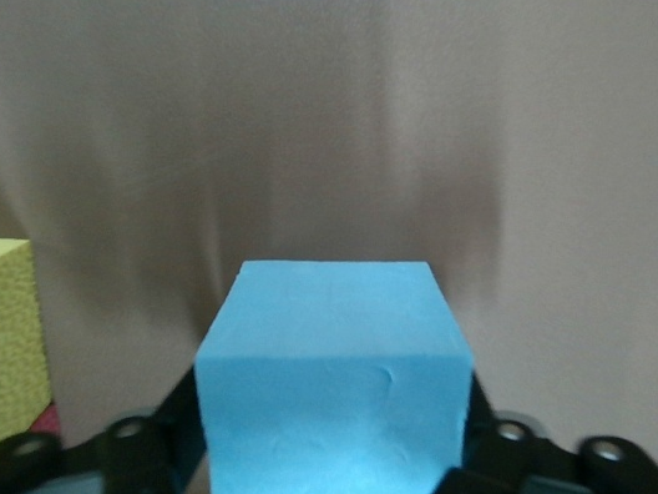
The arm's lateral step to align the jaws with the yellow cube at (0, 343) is 9 centimeters to the left.
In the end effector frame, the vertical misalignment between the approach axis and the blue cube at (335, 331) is 4 centimeters up.
